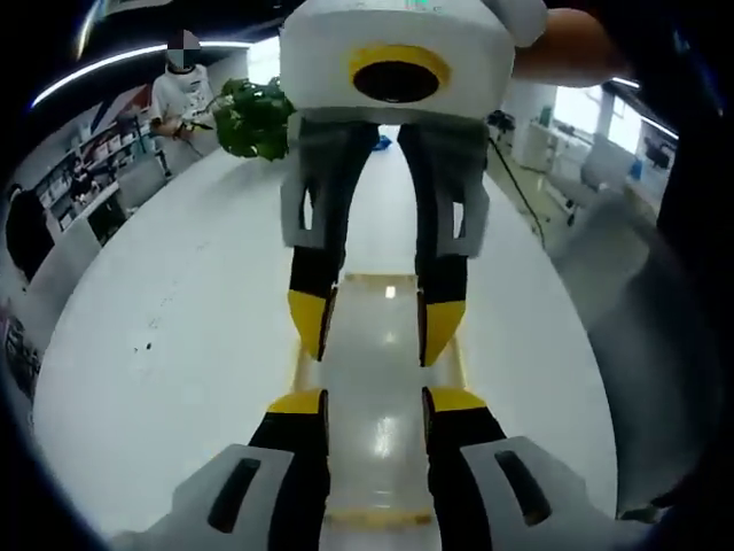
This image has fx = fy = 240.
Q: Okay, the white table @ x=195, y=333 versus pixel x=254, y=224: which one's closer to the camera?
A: The white table @ x=195, y=333
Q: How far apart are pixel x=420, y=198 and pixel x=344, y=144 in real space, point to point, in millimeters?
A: 44 mm
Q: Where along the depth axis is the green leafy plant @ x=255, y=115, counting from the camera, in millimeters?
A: 431 mm
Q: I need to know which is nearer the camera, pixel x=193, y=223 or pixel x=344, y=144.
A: Pixel x=344, y=144
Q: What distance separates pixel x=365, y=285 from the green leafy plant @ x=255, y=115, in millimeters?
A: 491 mm
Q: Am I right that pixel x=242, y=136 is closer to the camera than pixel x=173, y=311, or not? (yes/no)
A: No
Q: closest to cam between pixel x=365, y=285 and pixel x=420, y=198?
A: Pixel x=420, y=198
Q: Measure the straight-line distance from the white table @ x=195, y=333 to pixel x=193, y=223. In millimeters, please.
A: 323 mm
